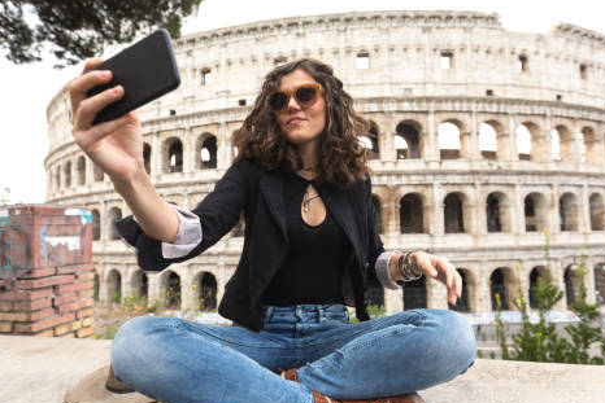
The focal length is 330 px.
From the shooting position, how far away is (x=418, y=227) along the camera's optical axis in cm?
1751

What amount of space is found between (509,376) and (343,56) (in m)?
16.7

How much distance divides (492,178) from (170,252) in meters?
17.1

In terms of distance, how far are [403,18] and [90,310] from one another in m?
17.8

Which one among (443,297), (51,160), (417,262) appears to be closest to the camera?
(417,262)

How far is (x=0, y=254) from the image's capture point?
10.9ft

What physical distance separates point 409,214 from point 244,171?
17.3 m

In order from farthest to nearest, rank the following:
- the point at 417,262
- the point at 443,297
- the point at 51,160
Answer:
the point at 51,160 > the point at 443,297 > the point at 417,262

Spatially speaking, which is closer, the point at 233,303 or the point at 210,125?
the point at 233,303

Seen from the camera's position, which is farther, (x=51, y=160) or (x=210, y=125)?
(x=51, y=160)

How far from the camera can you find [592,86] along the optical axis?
1758 centimetres

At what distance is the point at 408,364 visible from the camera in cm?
114

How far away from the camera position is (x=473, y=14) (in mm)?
16422

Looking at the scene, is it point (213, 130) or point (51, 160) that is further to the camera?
point (51, 160)

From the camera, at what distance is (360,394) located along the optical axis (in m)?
1.19

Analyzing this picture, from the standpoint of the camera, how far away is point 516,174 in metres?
15.6

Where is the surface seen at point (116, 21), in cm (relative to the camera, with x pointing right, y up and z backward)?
(-427, 413, -769)

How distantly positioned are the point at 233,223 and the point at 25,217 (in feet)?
10.1

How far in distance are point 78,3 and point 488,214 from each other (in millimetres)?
19269

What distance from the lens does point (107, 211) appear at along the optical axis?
17971 millimetres

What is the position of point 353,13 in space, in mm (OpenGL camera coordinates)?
(2521, 9248, -16477)

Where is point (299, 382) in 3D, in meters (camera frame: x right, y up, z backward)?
(-0.01, -0.68, -1.23)

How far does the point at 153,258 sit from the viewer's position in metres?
1.18
